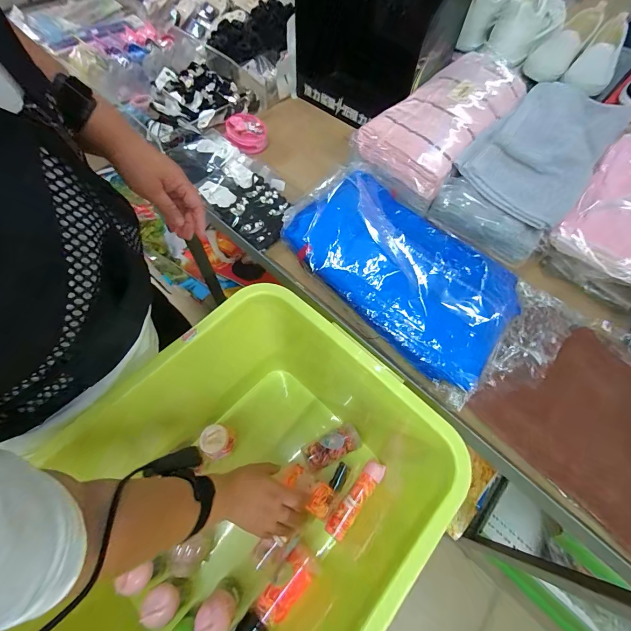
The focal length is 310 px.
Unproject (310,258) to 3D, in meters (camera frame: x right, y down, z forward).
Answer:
(-0.007, -0.084, 0.454)

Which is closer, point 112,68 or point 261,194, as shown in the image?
point 261,194

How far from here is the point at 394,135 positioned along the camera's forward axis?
20.82 inches

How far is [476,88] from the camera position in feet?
1.88

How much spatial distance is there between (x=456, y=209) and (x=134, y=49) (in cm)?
82.4

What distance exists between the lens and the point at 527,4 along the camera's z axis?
599 millimetres

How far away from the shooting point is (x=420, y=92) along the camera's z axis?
1.890 ft

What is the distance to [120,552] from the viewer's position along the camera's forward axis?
31.2cm

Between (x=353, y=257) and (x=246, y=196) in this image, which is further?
(x=246, y=196)

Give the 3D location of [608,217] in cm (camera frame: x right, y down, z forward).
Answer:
(43.4, -14.5, 45.9)

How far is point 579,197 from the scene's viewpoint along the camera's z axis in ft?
1.59

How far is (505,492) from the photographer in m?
0.86

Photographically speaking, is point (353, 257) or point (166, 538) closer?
point (166, 538)

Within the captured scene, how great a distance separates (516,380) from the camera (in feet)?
1.35

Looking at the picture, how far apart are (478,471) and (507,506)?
0.412 feet

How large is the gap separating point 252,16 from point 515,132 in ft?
2.27

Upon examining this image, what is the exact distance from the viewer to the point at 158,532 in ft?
1.11

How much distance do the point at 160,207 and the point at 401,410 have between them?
0.42 meters

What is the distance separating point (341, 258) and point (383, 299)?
88 millimetres

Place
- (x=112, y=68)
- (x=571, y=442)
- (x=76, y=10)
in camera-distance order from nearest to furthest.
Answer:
1. (x=571, y=442)
2. (x=112, y=68)
3. (x=76, y=10)

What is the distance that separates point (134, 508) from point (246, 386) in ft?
1.07

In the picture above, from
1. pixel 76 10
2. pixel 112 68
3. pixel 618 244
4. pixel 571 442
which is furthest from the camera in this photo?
pixel 76 10

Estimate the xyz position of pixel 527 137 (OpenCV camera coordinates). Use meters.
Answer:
(0.358, -0.301, 0.523)
